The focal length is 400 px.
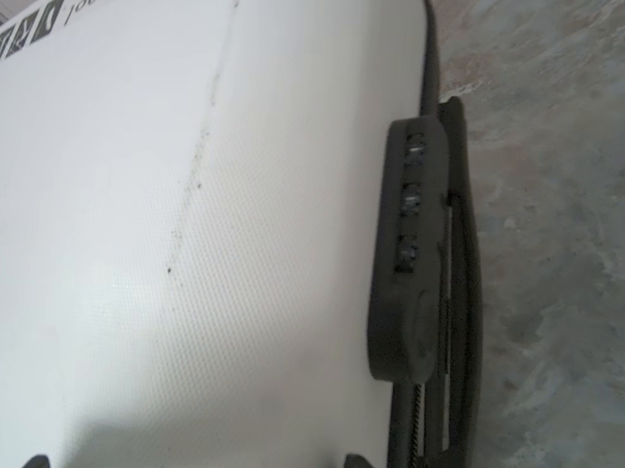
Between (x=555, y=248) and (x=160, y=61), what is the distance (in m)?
0.24

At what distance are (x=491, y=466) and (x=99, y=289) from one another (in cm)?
22.8

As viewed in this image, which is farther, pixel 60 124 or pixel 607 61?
pixel 607 61

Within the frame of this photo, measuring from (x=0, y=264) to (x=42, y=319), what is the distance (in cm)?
4.1

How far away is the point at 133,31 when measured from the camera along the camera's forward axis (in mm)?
141

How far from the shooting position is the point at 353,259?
10.9cm

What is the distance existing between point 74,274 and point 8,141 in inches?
3.92

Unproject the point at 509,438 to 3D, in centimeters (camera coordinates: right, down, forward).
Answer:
(9.5, 10.0, 24.7)

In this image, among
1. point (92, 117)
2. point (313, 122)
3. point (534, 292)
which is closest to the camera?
point (313, 122)

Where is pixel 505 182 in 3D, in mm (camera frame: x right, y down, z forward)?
(111, -29, 301)

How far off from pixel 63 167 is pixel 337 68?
96 mm

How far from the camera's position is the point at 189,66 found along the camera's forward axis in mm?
119

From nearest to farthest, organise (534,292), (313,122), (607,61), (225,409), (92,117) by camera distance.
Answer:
(225,409) → (313,122) → (92,117) → (534,292) → (607,61)

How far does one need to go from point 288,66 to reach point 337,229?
44 millimetres

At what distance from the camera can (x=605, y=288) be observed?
0.26m

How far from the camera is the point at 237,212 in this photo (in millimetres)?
97

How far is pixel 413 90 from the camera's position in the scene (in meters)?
0.16

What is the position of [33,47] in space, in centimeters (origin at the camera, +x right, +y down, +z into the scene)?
(-14.4, -9.3, 18.1)

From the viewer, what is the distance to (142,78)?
12.7 centimetres

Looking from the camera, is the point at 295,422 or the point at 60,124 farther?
the point at 60,124

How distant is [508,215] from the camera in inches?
11.50

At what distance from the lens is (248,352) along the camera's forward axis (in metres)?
0.09

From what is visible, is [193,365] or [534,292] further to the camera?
[534,292]
